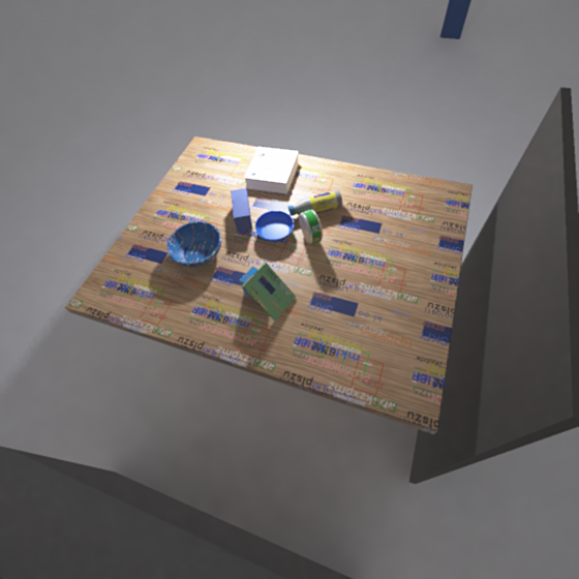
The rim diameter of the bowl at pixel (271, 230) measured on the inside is 102 mm.
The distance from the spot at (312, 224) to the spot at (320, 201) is 120 mm.
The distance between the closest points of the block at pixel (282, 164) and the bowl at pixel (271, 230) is 97 mm.
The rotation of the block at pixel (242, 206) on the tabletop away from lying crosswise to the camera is 81 deg.
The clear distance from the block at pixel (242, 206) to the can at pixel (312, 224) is 130 mm.
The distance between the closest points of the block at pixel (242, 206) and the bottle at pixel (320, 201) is 106 mm.
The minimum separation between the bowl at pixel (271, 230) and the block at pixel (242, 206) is 13 mm.
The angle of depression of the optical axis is 58 deg.
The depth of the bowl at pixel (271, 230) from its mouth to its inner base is 24 mm.
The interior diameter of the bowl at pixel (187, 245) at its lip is 134 mm.
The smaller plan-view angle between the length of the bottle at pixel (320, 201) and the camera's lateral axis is 16 deg.
